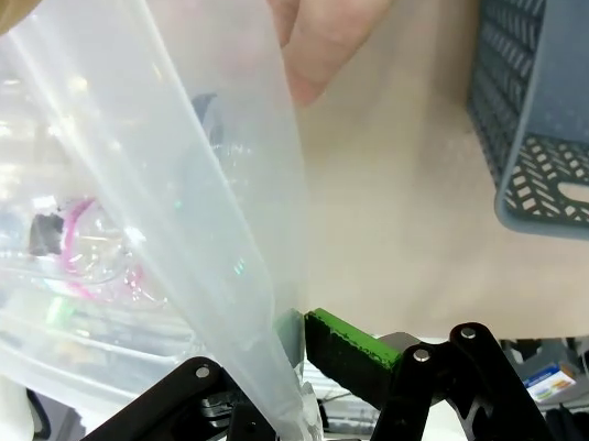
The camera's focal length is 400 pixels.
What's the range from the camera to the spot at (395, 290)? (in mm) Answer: 436 millimeters
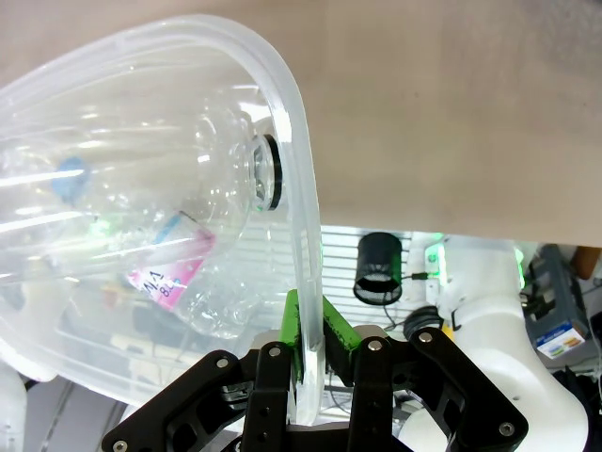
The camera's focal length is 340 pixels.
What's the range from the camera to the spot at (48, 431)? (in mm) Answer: 2300 millimeters
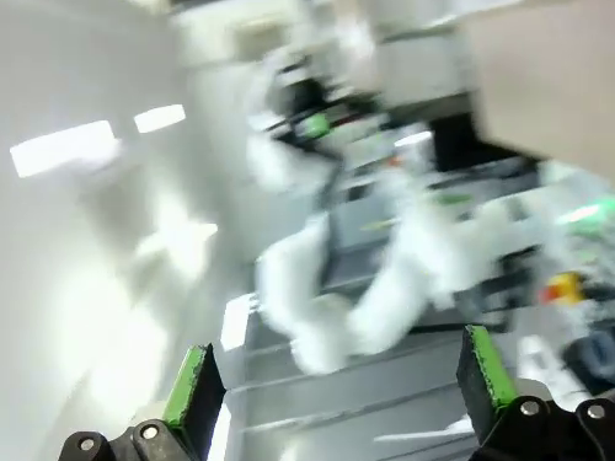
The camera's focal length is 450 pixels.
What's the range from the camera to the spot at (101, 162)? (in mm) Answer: 2654 millimeters
